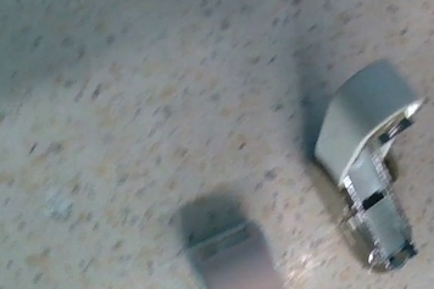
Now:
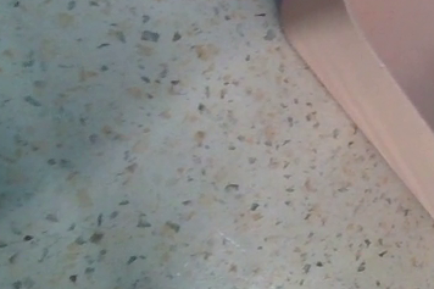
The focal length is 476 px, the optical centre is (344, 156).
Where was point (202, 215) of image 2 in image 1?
[367, 20]
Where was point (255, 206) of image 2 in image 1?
[404, 31]
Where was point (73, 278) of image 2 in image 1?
[275, 21]
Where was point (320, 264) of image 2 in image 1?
out of view
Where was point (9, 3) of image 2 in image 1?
out of view
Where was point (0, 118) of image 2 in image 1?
out of view
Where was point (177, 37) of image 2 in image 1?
out of view
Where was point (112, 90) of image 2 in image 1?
out of view
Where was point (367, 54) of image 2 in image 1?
out of view
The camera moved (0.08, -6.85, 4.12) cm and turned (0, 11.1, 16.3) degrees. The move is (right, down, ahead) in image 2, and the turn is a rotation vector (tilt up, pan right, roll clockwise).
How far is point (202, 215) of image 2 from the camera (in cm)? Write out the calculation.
In image 1: (367, 20)
Lens distortion: small
Corrected for the turn = (367, 20) rotated by (0, -11.1, -16.3) degrees = (235, 30)
Shift in y = 30 − 215 = -185 px
Pixels from centre = 30 − 156 = -126 px
Depth = (focal length × move down − pixels from centre × move ahead) / shift = (476 × (-6.85) − (-126) × 4.12) / (-185) = (-3260.6 − (-519.12)) / (-185) = -2741.48 / (-185) = 14.8 cm
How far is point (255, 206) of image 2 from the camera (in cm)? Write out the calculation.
In image 1: (404, 31)
Lens distortion: small
Corrected for the turn = (404, 31) rotated by (0, -11.1, -16.3) degrees = (275, 32)
Shift in y = 32 − 206 = -174 px
Pixels from centre = 32 − 156 = -124 px
Depth = (focal length × move down − pixels from centre × move ahead) / shift = (476 × (-6.85) − (-124) × 4.12) / (-174) = (-3260.6 − (-510.88)) / (-174) = -2749.72 / (-174) = 15.8 cm
